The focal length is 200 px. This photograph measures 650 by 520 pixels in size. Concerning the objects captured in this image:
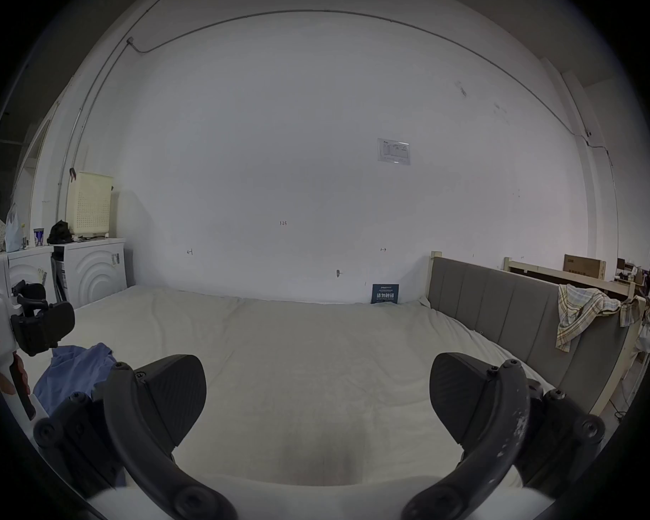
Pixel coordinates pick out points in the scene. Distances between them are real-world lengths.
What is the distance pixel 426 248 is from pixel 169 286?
5.880ft

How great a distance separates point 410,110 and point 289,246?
1.282m

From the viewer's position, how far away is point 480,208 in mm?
1198

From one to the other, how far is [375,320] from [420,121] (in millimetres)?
1353

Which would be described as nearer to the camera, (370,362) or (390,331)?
(370,362)

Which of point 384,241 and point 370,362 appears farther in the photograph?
point 384,241

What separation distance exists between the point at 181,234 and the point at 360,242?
1178 millimetres

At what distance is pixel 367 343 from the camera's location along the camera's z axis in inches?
27.68

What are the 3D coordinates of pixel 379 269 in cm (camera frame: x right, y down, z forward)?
(33.6, 6.0, 121.1)

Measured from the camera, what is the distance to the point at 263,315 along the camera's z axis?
902 millimetres

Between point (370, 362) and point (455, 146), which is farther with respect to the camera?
point (455, 146)

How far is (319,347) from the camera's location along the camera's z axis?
66.9 cm

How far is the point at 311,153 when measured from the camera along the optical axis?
1.108 meters

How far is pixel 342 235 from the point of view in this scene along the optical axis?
1177 mm

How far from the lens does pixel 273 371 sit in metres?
0.511

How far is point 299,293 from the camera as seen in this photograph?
3.940ft

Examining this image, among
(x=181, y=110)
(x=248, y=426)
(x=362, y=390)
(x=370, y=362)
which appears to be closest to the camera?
(x=248, y=426)

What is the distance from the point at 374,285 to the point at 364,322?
0.375 meters

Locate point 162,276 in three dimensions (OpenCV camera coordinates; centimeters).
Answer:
(-117.5, 12.1, 114.7)

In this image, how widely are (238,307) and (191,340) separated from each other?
0.386 meters

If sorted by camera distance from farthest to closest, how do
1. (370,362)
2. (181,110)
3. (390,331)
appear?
1. (181,110)
2. (390,331)
3. (370,362)

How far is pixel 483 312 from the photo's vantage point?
63.8 cm

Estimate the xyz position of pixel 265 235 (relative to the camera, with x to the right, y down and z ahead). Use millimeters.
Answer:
(-352, -146, 1153)
